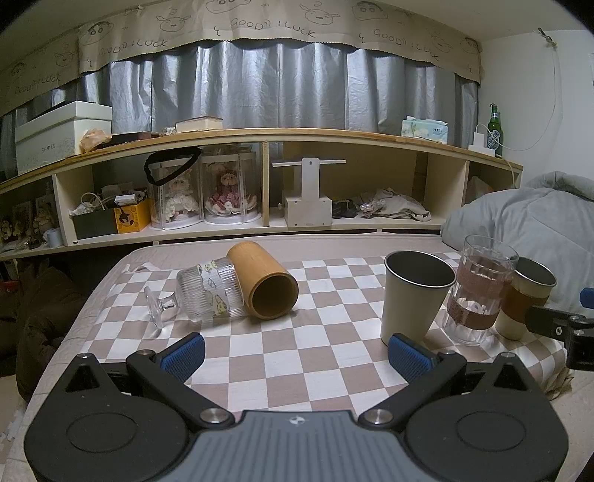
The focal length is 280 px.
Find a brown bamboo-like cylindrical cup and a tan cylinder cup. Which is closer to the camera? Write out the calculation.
Brown bamboo-like cylindrical cup: at (271, 291), depth ~ 38.8 cm
Tan cylinder cup: at (405, 293), depth ~ 26.8 cm
Compare the depths: 26.8 < 38.8
Closer: tan cylinder cup
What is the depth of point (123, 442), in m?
0.04
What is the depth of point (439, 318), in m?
0.37
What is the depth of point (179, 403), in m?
0.07
